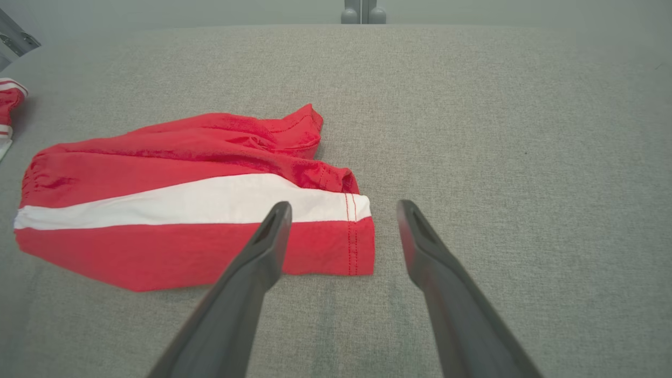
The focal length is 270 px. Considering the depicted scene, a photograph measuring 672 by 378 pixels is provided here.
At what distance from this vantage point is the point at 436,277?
0.075 m

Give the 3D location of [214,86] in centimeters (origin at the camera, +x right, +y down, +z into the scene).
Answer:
(-14.6, -12.4, 31.6)

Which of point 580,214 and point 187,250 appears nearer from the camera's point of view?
point 187,250

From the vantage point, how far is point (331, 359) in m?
0.194

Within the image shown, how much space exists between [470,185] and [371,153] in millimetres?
93

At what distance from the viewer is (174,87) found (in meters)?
0.322

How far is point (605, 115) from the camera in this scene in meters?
0.270

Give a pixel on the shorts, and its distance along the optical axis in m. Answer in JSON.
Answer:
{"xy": [178, 204], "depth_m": 0.190}

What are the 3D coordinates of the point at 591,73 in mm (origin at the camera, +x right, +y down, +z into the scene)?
(304, -138, 303)

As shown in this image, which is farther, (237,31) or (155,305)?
(237,31)

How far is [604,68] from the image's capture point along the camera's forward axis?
30.7cm

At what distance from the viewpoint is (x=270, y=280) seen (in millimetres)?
84

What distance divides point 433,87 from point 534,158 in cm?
12.5

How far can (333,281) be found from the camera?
0.692ft

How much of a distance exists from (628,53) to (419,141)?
332 millimetres

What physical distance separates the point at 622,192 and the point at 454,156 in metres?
0.151

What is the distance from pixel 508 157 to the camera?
0.816ft

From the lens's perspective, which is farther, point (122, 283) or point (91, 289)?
point (91, 289)
